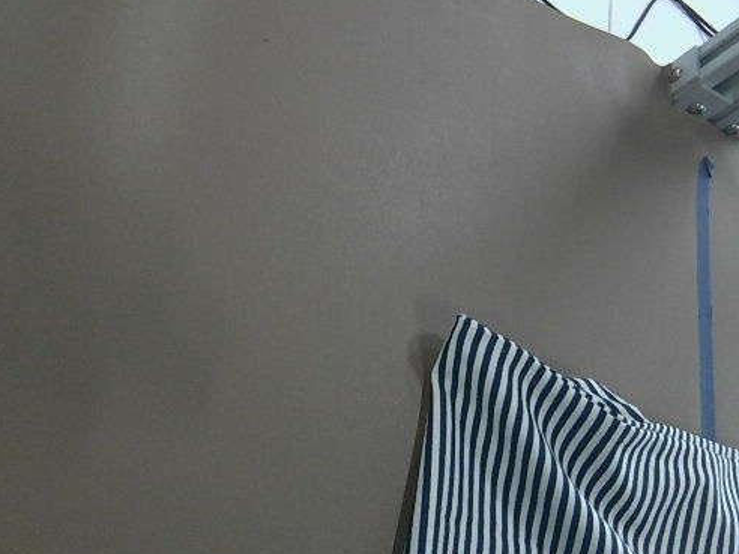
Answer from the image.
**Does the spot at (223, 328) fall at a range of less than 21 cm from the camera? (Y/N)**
N.

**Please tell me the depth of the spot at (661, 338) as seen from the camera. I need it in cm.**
About 37.5 cm from the camera.

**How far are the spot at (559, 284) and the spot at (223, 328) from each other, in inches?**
That's roughly 6.9 in.

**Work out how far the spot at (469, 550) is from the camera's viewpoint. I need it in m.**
0.287 m from the camera.

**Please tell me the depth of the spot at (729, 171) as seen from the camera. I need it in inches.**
Around 17.6 in.

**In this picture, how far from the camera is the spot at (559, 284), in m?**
0.357 m or so.

